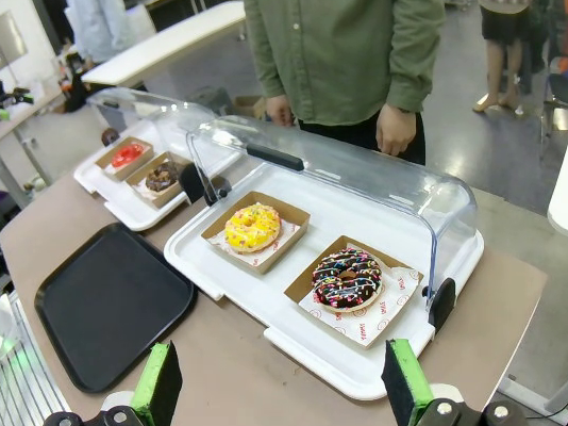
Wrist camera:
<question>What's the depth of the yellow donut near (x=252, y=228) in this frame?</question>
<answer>Roughly 61.1 cm</answer>
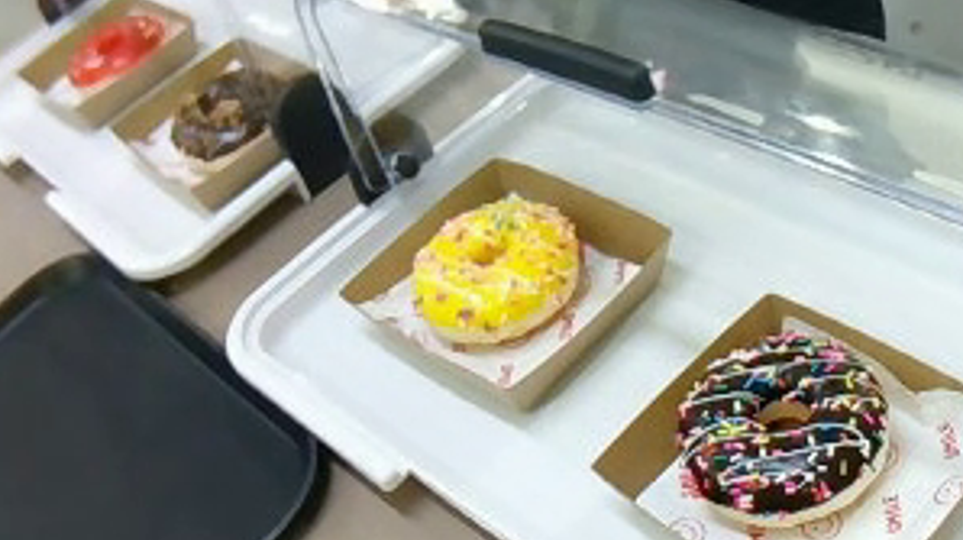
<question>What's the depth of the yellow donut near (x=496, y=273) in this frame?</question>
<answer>Roughly 60.5 cm</answer>
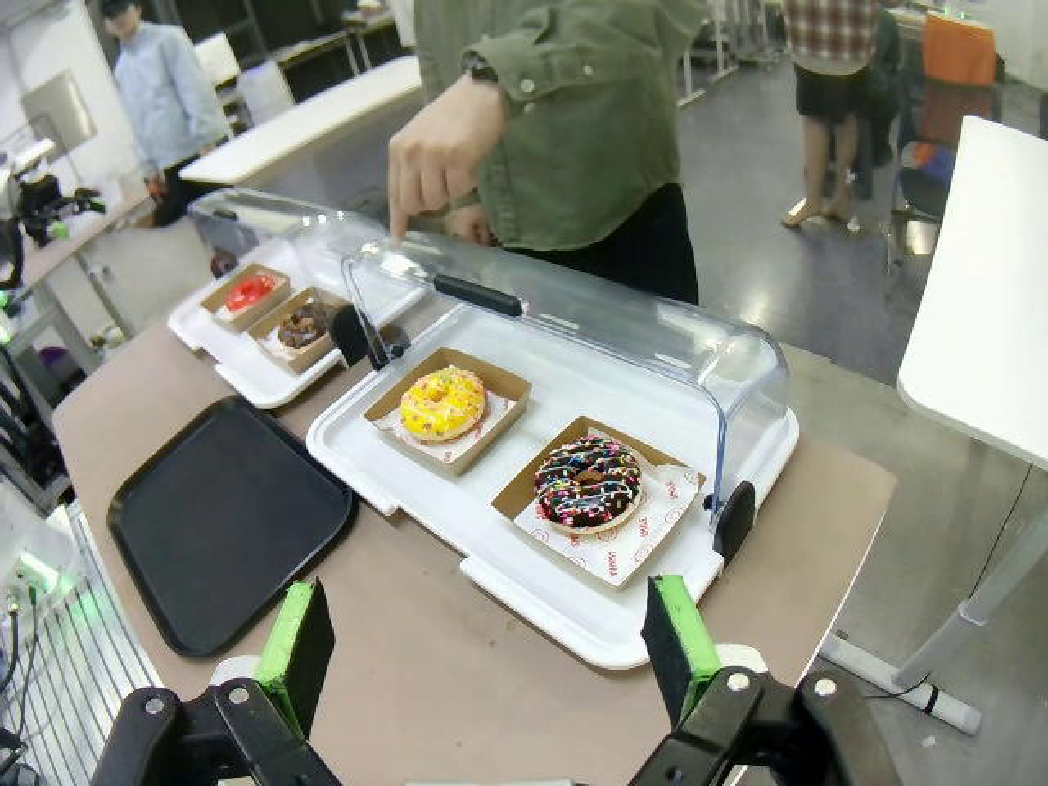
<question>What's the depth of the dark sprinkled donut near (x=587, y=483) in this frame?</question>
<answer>Roughly 50.8 cm</answer>
